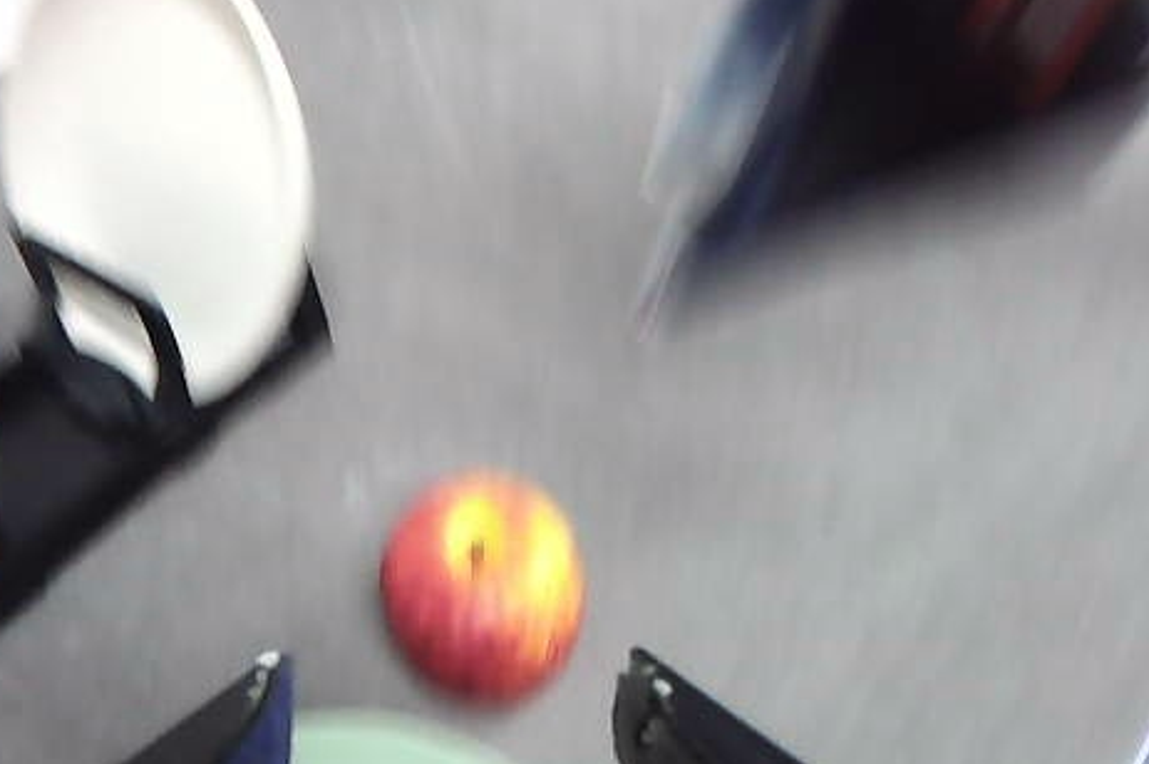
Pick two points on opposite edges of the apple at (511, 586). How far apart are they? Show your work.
Physical size ≈ 7.3 cm
Edge pixels: (383, 586), (584, 586)
Apparent size = 584 − 383 = 201 px
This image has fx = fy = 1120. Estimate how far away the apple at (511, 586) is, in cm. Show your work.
Depth = focal length × physical size ÷ apparent size = 1120 × 7.3 ÷ 201 = 40.7 cm
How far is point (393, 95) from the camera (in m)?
0.693
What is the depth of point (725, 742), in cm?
10.6
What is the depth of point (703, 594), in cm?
43.7
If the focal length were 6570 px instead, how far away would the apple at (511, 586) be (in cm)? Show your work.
Depth = focal length × physical size ÷ apparent size = 6570 × 7.3 ÷ 201 = 238.6 cm
